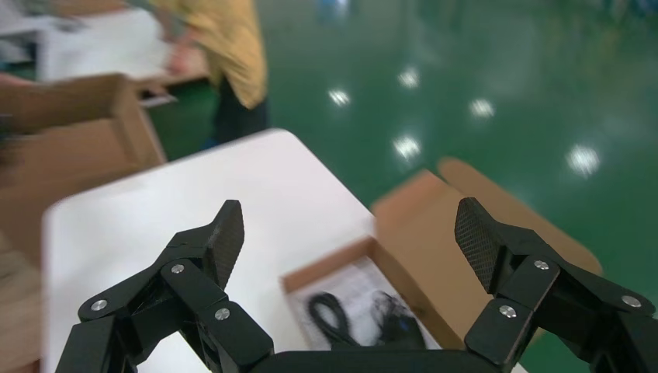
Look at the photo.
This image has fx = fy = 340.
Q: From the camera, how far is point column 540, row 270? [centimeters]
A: about 9.5 cm
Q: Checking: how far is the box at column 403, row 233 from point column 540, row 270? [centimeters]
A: about 46.7 cm
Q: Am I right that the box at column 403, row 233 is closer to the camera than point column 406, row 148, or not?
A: yes
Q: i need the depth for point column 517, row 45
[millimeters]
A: about 3117 mm
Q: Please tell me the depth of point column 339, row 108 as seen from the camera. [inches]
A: about 101.2 in
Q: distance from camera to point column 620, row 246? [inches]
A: about 62.7 in
